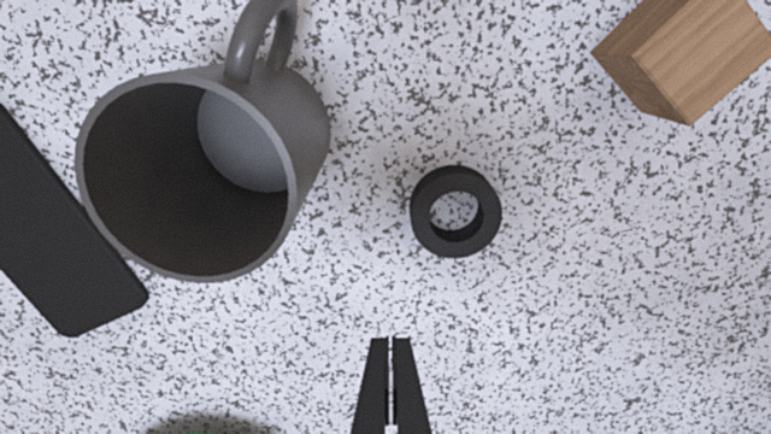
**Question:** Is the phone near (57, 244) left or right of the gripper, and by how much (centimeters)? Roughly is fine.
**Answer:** Roughly 21 cm to the left for the phone near (57, 244).

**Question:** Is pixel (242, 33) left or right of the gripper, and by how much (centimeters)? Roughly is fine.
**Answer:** Roughly 5 cm to the left for pixel (242, 33).

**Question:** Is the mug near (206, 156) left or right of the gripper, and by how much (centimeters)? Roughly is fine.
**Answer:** Roughly 11 cm to the left for the mug near (206, 156).

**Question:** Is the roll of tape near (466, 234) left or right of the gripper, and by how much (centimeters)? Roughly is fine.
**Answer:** Roughly 5 cm to the right for the roll of tape near (466, 234).

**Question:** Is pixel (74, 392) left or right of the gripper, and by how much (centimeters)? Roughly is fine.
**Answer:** Roughly 24 cm to the left for pixel (74, 392).

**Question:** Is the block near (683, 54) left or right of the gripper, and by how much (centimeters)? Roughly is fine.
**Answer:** Roughly 13 cm to the right for the block near (683, 54).

